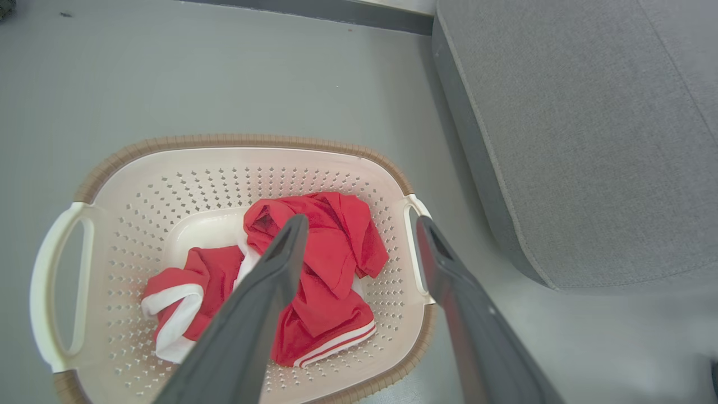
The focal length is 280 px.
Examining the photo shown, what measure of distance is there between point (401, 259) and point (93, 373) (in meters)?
0.269

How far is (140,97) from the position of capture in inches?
13.98

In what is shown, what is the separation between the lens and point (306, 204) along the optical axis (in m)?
0.311

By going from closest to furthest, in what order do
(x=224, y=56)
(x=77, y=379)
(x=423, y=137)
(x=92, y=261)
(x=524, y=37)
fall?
(x=77, y=379) → (x=92, y=261) → (x=524, y=37) → (x=224, y=56) → (x=423, y=137)

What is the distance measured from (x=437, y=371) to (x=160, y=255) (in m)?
0.398

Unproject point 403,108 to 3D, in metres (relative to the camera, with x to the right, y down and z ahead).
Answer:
(0.082, -0.198, 0.517)

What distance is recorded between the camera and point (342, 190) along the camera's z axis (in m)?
0.337

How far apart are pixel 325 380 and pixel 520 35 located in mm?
456

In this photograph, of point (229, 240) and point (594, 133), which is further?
point (229, 240)

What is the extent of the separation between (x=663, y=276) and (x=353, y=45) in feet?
1.859

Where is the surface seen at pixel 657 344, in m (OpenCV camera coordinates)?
(0.639, 0.283, 0.544)

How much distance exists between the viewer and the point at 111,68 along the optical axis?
0.352 meters

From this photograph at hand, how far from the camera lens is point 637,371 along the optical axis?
0.510 metres

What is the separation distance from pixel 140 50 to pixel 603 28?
579 mm

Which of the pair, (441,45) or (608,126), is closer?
(608,126)

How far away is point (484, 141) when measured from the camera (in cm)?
40.6

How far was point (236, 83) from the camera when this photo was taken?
0.412 meters

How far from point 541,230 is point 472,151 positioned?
0.550 feet

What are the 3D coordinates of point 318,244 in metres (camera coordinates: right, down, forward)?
(-0.045, 0.033, 0.291)

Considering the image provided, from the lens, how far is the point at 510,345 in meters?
0.060

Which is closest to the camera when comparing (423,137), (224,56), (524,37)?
(524,37)

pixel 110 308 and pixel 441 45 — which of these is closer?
pixel 110 308

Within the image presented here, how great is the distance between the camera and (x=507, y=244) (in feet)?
1.309
